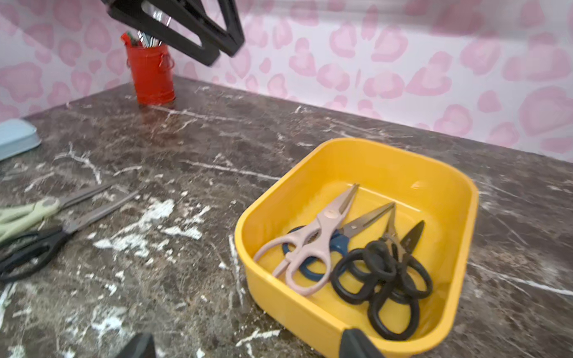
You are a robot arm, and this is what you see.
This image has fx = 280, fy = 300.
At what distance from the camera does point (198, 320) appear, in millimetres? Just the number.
234
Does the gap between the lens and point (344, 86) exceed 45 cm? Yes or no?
Yes.
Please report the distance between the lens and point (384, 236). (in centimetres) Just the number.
32.9
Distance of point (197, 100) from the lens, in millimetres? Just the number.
651
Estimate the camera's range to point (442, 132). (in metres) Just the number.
0.609
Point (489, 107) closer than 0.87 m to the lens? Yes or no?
Yes.
